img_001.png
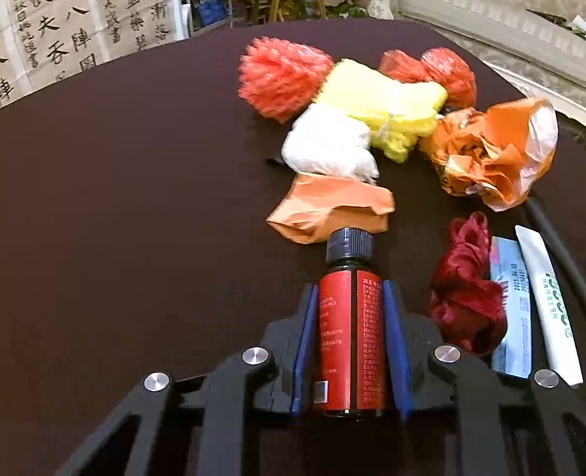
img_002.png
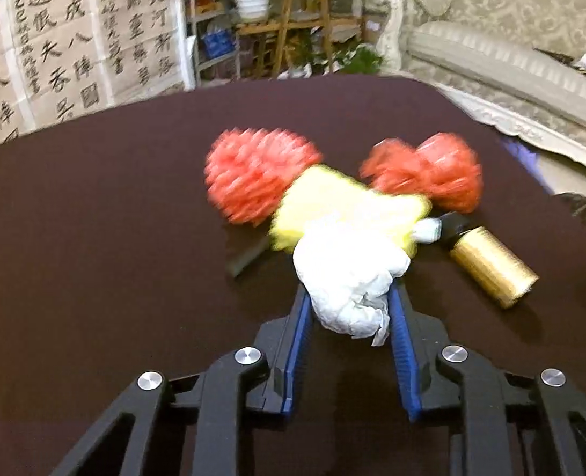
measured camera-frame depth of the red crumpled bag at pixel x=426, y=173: 18.7 centimeters.
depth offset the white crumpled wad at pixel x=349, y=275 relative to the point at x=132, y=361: -3.9 centimeters.
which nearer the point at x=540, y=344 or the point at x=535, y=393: The point at x=535, y=393.
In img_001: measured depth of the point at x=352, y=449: 10.2 centimeters.
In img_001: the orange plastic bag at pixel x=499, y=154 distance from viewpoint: 12.4 centimeters.
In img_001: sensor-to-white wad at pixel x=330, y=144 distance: 15.5 centimeters.
